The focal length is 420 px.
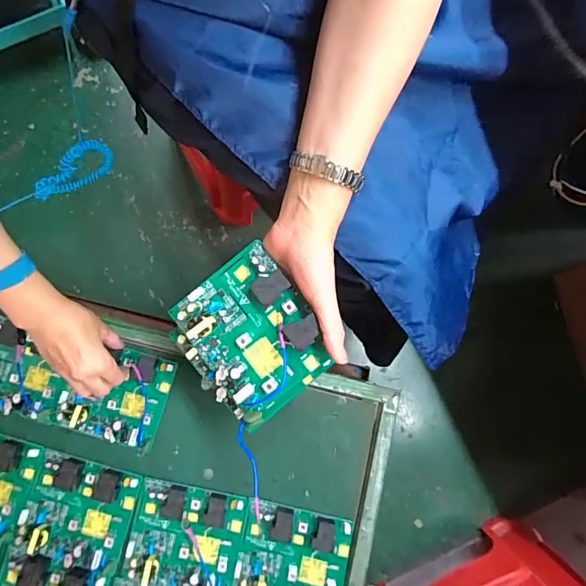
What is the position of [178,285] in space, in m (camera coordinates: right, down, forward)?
(-0.250, -0.017, 0.900)

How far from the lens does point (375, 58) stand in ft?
0.97

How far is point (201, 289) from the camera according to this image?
403 millimetres

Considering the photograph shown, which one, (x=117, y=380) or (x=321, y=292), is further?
(x=117, y=380)

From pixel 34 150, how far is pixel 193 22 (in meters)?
0.81

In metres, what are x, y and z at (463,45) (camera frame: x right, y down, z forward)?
(0.166, -0.243, 0.416)

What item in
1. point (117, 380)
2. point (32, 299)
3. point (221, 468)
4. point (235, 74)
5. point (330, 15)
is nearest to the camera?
point (330, 15)

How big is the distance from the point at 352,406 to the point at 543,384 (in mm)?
626

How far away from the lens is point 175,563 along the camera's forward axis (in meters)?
0.51

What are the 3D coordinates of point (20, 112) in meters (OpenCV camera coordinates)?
(-0.638, -0.424, 0.935)

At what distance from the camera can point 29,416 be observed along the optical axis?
0.53 meters

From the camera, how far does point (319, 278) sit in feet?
1.18

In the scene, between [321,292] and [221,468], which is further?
[221,468]

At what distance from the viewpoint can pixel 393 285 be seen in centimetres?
41.1

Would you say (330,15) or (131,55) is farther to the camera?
(131,55)

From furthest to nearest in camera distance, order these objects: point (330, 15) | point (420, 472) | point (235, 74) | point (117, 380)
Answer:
point (420, 472)
point (117, 380)
point (235, 74)
point (330, 15)

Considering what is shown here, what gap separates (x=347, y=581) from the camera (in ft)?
1.68

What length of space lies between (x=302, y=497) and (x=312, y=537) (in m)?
0.04

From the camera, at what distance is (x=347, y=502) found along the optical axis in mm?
532

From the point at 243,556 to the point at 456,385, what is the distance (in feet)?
2.44

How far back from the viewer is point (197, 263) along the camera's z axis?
0.91 meters

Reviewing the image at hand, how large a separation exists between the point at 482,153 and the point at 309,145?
0.27 meters
